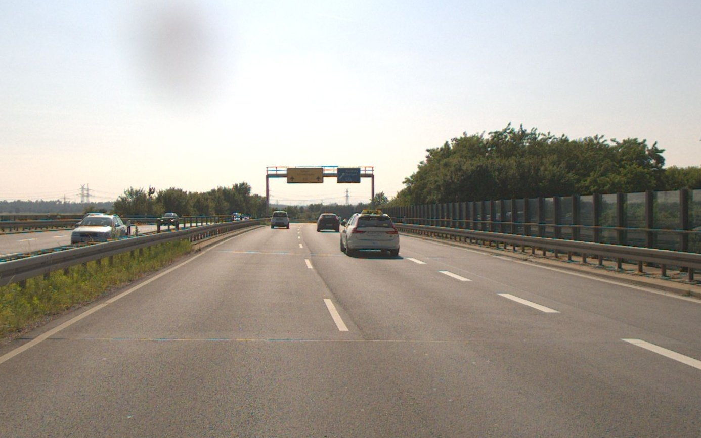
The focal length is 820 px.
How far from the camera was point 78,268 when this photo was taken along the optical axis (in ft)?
54.2

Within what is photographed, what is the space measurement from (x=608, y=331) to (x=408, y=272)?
1085cm

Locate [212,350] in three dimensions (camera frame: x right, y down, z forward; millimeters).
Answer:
(-1502, 1369, 8852)

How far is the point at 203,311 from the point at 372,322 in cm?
267

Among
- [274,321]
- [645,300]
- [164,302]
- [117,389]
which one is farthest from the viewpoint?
[645,300]

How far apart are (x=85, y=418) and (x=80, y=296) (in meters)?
7.98

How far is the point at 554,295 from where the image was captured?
16.4 metres

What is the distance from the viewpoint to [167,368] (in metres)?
7.89

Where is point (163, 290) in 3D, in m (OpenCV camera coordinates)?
(-3.56, 1.31, 15.49)

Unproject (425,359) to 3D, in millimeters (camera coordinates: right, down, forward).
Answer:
(778, 1404, 8597)

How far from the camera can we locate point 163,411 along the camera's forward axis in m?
6.12

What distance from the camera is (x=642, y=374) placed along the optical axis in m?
8.14

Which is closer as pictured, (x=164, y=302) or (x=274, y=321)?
(x=274, y=321)

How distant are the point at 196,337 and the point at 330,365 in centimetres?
231

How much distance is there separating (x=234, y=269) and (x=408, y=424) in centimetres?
1574

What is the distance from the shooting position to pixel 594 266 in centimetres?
2346

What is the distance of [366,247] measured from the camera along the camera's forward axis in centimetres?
2748

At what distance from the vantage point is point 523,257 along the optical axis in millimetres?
28785

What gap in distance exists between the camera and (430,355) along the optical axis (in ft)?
28.9

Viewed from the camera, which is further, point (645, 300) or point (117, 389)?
point (645, 300)

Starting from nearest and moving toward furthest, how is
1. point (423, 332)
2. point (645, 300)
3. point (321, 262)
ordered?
point (423, 332)
point (645, 300)
point (321, 262)

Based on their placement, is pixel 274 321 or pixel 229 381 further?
pixel 274 321

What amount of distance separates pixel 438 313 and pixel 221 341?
14.1 feet
